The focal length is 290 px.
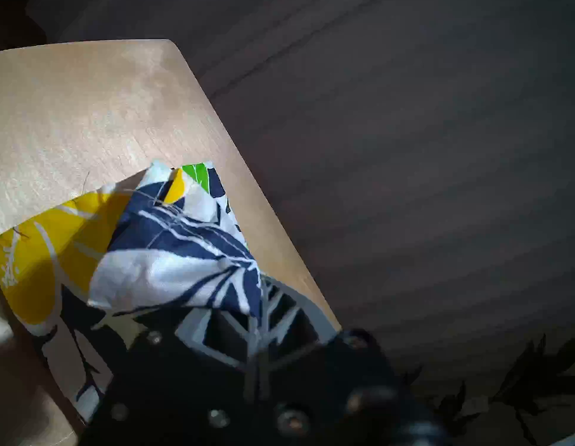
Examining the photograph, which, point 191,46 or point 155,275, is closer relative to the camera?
point 155,275

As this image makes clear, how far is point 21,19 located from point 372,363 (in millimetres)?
1504

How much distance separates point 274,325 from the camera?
3.71 inches

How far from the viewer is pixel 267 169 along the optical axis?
1062 millimetres

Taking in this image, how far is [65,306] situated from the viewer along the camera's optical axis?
134 mm

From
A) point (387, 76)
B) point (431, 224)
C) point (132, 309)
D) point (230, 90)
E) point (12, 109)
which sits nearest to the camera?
point (132, 309)

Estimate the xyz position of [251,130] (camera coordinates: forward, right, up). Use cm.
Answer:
(99.0, -12.4, 32.4)

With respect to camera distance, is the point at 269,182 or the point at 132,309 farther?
the point at 269,182

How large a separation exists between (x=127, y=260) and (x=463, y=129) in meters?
1.039

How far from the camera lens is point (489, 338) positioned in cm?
131.2

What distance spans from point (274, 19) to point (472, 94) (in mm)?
646

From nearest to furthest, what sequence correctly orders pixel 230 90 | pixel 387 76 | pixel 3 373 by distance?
pixel 3 373, pixel 387 76, pixel 230 90

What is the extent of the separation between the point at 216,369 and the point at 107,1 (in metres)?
1.232

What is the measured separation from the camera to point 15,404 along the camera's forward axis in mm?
136

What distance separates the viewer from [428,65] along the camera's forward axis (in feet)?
2.610

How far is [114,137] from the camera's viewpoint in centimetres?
27.0

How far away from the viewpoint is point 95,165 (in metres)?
0.244

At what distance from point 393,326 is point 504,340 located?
0.566 metres

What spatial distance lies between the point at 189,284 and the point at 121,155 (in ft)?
0.784

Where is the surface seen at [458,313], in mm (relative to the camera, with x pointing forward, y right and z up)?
(1260, 757, -406)

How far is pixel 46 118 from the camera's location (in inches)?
8.16

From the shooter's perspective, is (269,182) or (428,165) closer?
(428,165)

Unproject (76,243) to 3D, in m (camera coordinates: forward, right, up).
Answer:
(0.140, -0.113, -0.013)
